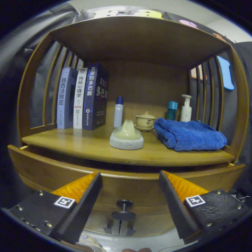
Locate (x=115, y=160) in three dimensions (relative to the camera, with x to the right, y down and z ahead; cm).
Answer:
(-1.9, 6.8, 18.7)

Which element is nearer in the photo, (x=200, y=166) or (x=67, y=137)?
(x=200, y=166)

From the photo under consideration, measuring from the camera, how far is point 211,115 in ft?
1.01

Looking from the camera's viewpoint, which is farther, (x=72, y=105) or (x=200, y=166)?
(x=72, y=105)

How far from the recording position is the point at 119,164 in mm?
191

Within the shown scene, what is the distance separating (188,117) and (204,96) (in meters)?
0.12

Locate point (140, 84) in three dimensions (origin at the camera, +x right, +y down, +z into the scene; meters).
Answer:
(0.066, -0.224, 0.509)

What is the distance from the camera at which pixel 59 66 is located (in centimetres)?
32.9

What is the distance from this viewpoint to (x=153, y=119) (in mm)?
412

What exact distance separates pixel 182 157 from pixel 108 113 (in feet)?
1.36

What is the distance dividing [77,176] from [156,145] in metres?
0.19

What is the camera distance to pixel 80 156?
191mm

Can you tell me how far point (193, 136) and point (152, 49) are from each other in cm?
39.6

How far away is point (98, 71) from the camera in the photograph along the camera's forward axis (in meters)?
0.36

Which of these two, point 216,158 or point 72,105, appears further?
point 72,105

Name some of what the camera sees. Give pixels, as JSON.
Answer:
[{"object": "drawer", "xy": [45, 171]}]

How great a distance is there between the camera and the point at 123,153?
212 mm

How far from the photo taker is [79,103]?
14.72 inches
